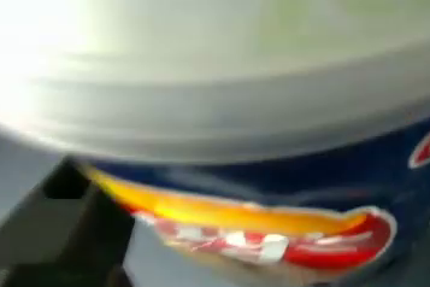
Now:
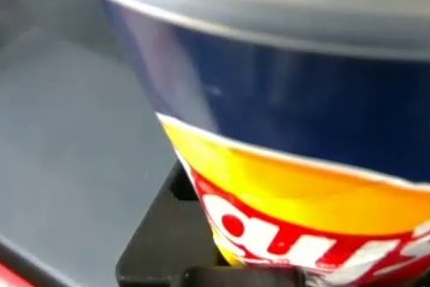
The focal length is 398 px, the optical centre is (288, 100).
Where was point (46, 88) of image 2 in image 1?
[10, 190]
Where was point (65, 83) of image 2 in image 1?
[31, 186]
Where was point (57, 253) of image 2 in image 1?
out of view
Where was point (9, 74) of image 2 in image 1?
out of view
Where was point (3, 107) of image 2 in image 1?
out of view
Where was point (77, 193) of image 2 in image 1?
out of view
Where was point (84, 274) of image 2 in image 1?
out of view
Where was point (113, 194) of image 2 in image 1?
out of view
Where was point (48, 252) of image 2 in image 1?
out of view
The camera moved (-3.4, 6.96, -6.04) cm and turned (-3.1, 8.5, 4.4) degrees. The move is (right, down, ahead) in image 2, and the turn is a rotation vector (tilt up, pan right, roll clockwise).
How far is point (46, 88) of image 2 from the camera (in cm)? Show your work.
Same point in image 1: (10, 190)
Lens distortion: small
With the camera's turn undone = (10, 190) rotated by (3.1, -8.5, -4.4) degrees = (-76, 203)
Parallax in x = -76 - 46 = -122 px
Pixels from centre = -76 - 288 = -364 px
Depth = (focal length * move right - pixels from centre * move ahead) / parallax = (398 * (-3.4) - (-364) * (-6.04)) / (-122) = (-1353.2 - 2198.56) / (-122) = -3551.76 / (-122) = 29.1 cm
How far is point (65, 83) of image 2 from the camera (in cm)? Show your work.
Same point in image 1: (31, 186)
Lens distortion: small
With the camera's turn undone = (31, 186) rotated by (3.1, -8.5, -4.4) degrees = (-50, 196)
Parallax in x = -50 - 65 = -115 px
Pixels from centre = -50 - 288 = -338 px
Depth = (focal length * move right - pixels from centre * move ahead) / parallax = (398 * (-3.4) - (-338) * (-6.04)) / (-115) = (-1353.2 - 2041.52) / (-115) = -3394.72 / (-115) = 29.5 cm
